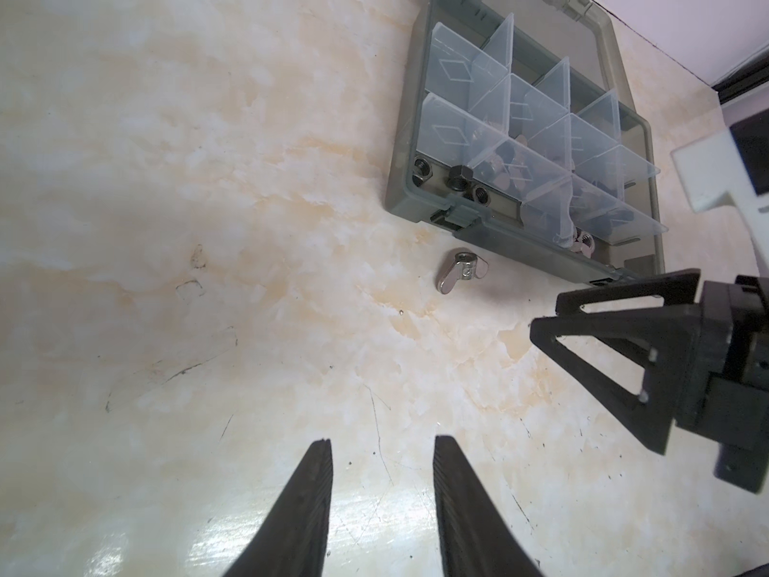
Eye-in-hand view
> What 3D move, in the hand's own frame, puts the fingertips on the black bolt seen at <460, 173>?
Right: 70 millimeters, then up: 41 millimeters, then forward: 216 millimeters.
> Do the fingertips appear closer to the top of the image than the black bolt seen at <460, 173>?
No.
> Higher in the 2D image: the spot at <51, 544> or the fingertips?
The fingertips.
